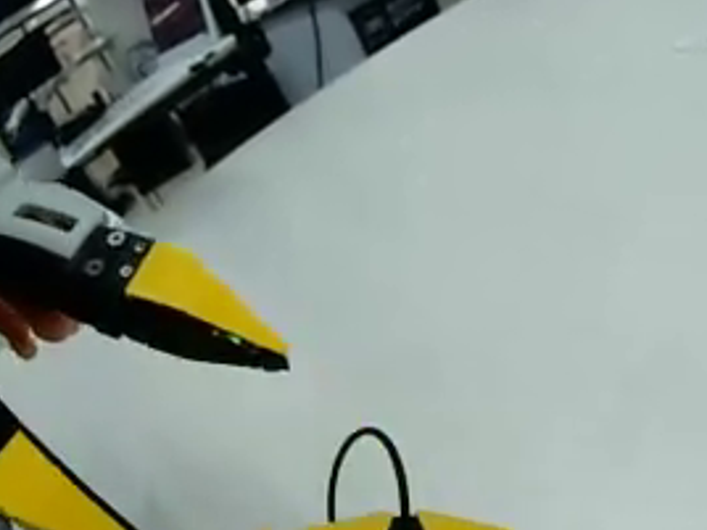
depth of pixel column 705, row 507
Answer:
0.131 m
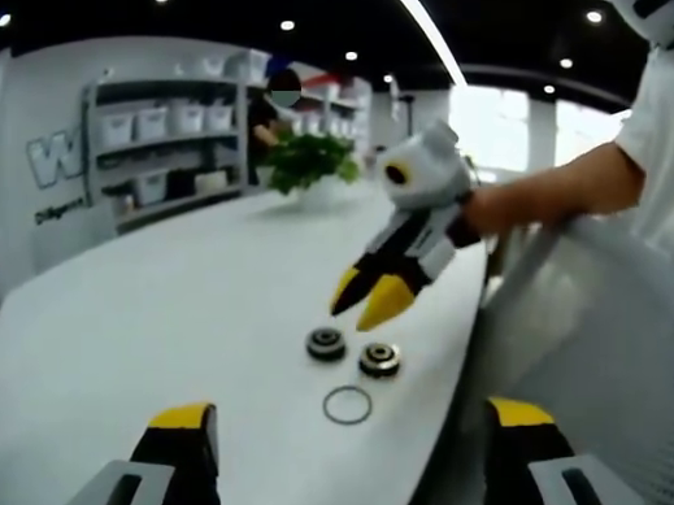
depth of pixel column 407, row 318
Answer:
0.349 m
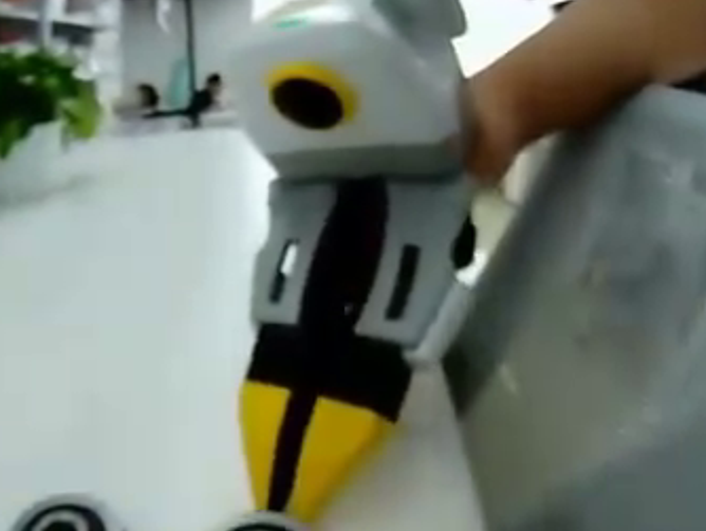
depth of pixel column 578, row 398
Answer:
0.181 m
